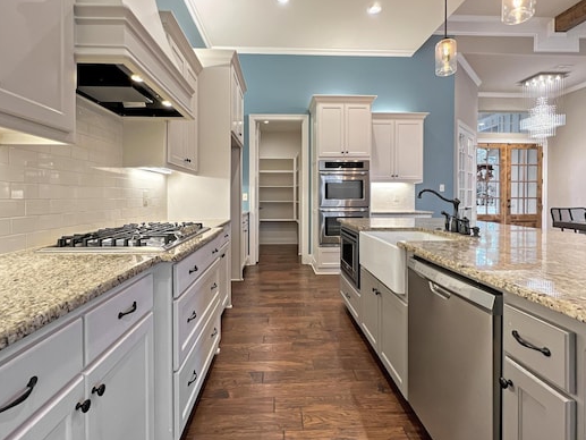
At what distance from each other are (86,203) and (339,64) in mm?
4611

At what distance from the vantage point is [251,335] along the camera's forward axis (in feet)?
9.18

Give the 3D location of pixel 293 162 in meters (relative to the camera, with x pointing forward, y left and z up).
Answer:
(7.57, -0.01, 1.30)

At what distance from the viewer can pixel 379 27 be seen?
14.8 feet

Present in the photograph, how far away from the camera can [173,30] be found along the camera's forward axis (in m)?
2.14

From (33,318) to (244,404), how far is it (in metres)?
1.49

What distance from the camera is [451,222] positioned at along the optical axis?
2136 millimetres

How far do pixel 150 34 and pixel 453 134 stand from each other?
5317mm

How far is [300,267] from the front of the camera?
5.32 m

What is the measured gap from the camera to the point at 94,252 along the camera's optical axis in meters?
1.44

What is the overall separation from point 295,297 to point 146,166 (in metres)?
2.17

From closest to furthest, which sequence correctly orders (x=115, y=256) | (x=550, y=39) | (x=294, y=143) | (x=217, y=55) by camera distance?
(x=115, y=256) → (x=217, y=55) → (x=550, y=39) → (x=294, y=143)

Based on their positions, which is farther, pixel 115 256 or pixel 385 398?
pixel 385 398

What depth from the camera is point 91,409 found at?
0.93 metres

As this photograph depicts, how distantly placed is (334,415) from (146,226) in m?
1.60

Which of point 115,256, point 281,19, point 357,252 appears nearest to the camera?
point 115,256

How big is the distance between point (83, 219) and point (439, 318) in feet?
6.10

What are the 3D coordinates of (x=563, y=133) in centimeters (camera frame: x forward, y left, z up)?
(731, -611, 196)

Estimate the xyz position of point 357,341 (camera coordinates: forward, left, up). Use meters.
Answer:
(2.64, -0.50, -0.94)

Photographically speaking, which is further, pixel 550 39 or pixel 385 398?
pixel 550 39

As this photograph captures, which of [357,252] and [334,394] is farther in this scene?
[357,252]

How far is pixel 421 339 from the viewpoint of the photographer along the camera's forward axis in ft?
5.02

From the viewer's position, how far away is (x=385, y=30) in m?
4.56
